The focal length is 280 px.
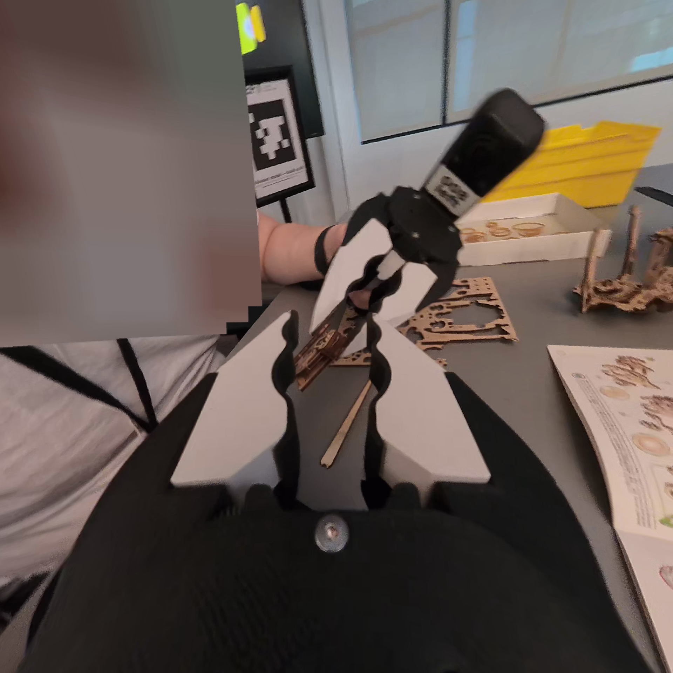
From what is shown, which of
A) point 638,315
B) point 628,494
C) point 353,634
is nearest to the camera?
point 353,634

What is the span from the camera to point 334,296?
17.7 cm

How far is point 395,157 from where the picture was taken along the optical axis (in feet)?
8.307

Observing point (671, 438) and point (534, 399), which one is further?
point (534, 399)

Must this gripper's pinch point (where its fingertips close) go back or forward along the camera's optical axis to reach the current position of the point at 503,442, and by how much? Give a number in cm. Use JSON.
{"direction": "back", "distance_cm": 8.3}

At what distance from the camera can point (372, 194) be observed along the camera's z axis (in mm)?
2767

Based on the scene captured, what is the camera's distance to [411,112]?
2.370 m

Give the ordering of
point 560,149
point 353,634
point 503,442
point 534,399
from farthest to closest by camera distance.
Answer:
point 560,149
point 534,399
point 503,442
point 353,634

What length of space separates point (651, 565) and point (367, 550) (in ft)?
0.593

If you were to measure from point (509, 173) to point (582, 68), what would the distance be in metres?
3.005

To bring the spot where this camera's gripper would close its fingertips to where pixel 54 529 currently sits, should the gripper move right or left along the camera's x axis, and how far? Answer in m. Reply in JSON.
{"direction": "left", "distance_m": 0.264}

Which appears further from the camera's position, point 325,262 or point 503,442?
point 325,262

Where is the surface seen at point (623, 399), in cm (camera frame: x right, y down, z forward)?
(19.4, 4.2, 19.1)

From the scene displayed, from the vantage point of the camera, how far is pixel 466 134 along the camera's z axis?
17.7 centimetres

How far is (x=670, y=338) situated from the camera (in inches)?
9.29

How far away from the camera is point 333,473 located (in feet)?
0.664

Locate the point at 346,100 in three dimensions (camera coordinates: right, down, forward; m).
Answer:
(0.081, -1.994, 2.385)

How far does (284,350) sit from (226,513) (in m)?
0.053

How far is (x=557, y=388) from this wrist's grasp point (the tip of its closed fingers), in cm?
19.4

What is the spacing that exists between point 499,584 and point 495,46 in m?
3.112

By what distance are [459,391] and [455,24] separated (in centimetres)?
307.1

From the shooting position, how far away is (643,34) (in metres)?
1.833

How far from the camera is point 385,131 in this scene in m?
2.499

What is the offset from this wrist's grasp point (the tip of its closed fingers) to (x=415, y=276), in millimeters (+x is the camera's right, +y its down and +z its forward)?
(60, -31, 55)

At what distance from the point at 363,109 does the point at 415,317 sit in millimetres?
2885

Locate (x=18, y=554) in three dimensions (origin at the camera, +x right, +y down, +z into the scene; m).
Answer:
(-0.297, 0.203, 0.264)

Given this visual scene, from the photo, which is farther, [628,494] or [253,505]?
[628,494]
